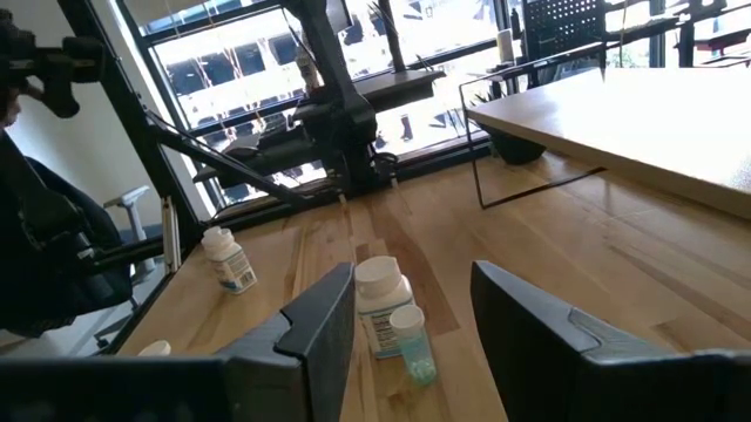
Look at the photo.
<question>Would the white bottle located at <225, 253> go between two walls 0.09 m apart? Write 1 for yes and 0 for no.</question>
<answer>1</answer>
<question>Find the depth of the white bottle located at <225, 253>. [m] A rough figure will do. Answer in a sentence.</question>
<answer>In this image, the depth of the white bottle located at <225, 253> is roughly 0.50 m.</answer>
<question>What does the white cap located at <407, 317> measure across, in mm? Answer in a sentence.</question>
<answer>A gripper closing on the white cap located at <407, 317> needs an opening of about 26 mm.</answer>
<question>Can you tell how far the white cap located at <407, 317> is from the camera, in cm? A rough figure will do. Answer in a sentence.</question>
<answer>Along the camera's viewing axis, the white cap located at <407, 317> is 29 cm out.</answer>
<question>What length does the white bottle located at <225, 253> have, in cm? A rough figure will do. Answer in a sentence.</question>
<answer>The estimated length of the white bottle located at <225, 253> is 10 cm.</answer>
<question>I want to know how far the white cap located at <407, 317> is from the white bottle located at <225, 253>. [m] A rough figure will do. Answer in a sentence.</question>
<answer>Measured in 3D, the distance from the white cap located at <407, 317> to the white bottle located at <225, 253> is 0.31 m.</answer>
